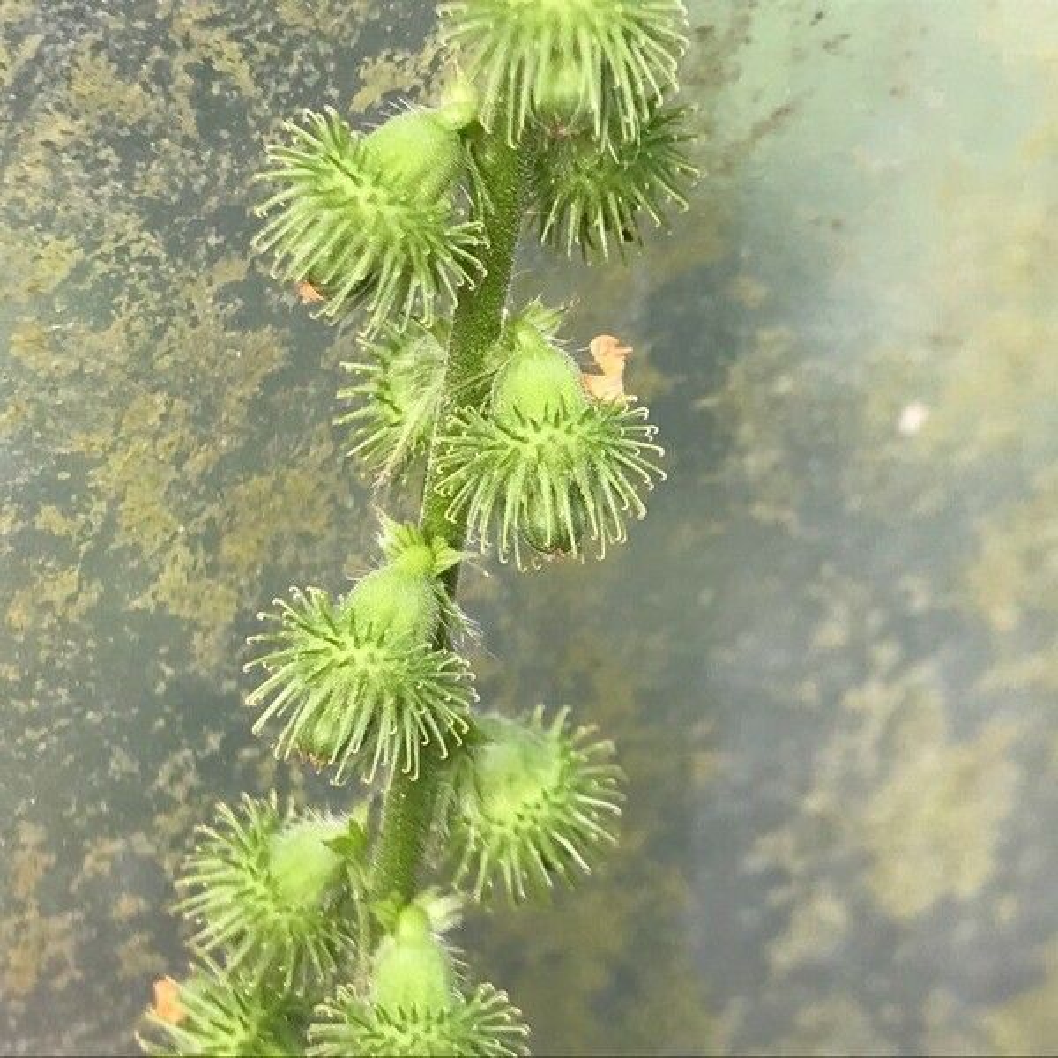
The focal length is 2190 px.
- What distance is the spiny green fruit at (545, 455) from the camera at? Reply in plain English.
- The distance between the lens and the spiny green fruit at (545, 455) is 0.083 m.
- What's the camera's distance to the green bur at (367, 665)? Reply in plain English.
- The z-distance from the camera to the green bur at (367, 665) is 0.084 m.
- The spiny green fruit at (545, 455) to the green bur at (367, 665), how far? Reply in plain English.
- A straight line from the spiny green fruit at (545, 455) to the green bur at (367, 665) would be 0.011 m long.
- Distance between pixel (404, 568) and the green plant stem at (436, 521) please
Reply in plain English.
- The actual distance between pixel (404, 568) and the green plant stem at (436, 521) is close to 0.003 m.
